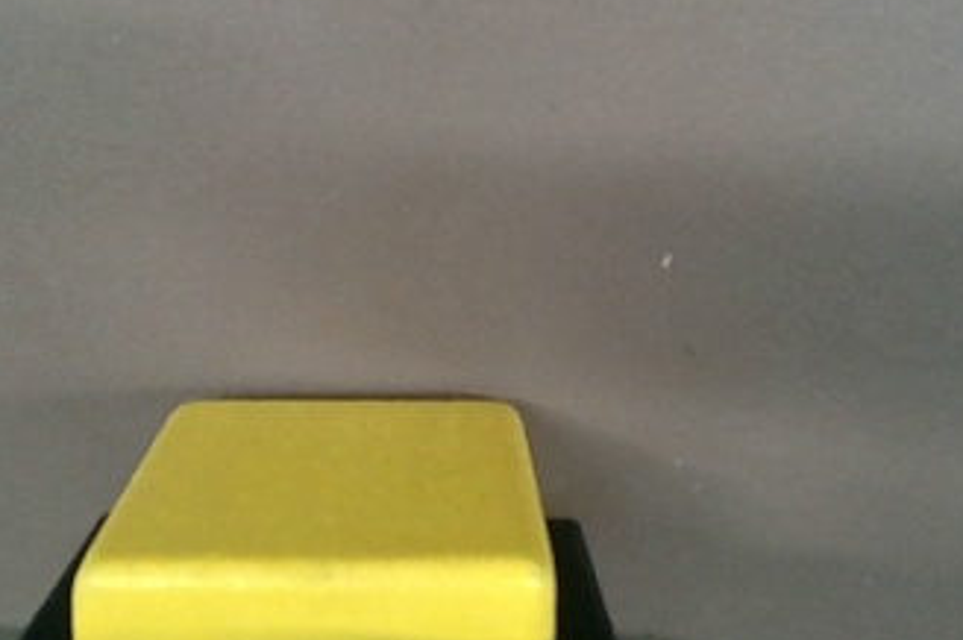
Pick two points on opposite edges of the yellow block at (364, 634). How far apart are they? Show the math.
Actual size ≈ 4.9 cm
Edges: (74, 634), (553, 634)
Size in pixels = 553 − 74 = 479 px
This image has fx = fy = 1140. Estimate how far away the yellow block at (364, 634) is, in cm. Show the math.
Depth = focal length × actual size / size in pixels = 1140 × 4.9 / 479 = 11.7 cm
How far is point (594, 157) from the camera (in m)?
0.160
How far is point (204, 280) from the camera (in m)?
0.167
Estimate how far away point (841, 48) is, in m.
0.155
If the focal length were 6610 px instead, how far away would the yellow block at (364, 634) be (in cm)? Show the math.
Depth = focal length × actual size / size in pixels = 6610 × 4.9 / 479 = 67.6 cm
